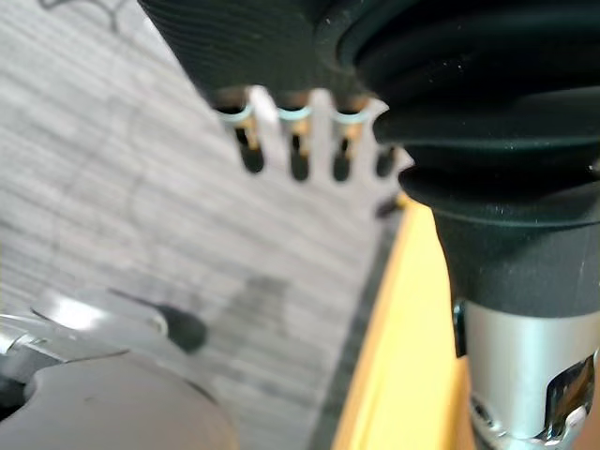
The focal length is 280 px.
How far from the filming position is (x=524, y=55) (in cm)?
4.3

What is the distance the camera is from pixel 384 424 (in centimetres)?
39.9

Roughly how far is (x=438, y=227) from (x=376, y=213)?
0.691 meters

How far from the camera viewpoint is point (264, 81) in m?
0.090

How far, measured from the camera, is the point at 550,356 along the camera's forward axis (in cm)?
5.7

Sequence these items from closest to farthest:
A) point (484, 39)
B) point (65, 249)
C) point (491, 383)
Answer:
1. point (484, 39)
2. point (491, 383)
3. point (65, 249)

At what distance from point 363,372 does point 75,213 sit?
0.549 meters

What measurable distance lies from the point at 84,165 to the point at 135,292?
24.6cm

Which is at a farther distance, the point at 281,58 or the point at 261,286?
the point at 261,286

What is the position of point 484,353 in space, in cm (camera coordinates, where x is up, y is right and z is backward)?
(-2.8, 4.0, -6.6)

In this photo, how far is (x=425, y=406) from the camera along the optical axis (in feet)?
1.399

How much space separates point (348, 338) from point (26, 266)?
58.5 centimetres

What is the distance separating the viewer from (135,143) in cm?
54.7

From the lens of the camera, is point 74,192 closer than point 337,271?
Yes

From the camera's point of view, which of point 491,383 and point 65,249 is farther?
point 65,249

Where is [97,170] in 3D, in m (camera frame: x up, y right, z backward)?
(0.112, -0.381, -0.511)

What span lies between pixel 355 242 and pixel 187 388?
1.912 ft

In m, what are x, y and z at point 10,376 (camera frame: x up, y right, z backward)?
(-0.062, -0.128, -0.118)

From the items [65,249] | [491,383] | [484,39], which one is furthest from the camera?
[65,249]

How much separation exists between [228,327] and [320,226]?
296 millimetres

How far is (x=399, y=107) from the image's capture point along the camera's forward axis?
0.062 metres

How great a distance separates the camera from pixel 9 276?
428 mm

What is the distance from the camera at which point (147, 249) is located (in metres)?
0.511
